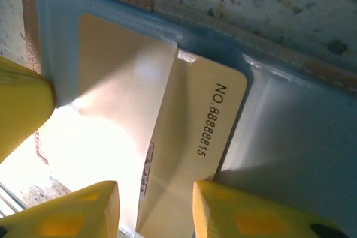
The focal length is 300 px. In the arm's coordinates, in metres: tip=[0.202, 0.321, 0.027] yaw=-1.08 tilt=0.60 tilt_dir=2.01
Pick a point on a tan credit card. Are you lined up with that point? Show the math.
Tan credit card: at (203, 129)
Spot straight below the gripper: (168, 181)
Gap right in the image ≈ 0.011 m
Gap up in the image ≈ 0.025 m
Image right, in the arm's axes = (cos(yaw), sin(yaw)) = (cos(-1.08), sin(-1.08)) = (0.471, -0.882)
Image up, in the arm's axes = (-sin(yaw), cos(yaw)) = (0.882, 0.471)
Move = gap right * image right + gap up * image up = 0.011 * (0.471, -0.882) + 0.025 * (0.882, 0.471) = (0.027, 0.002) m
Goal = tip + move = (0.202, 0.321) + (0.027, 0.002) = (0.229, 0.323) m
Distance to move = sqrt(0.027^2 + 0.002^2) = 0.027 m
Lined up (within 0.02 m)? 0.027 >= 0.02, so no
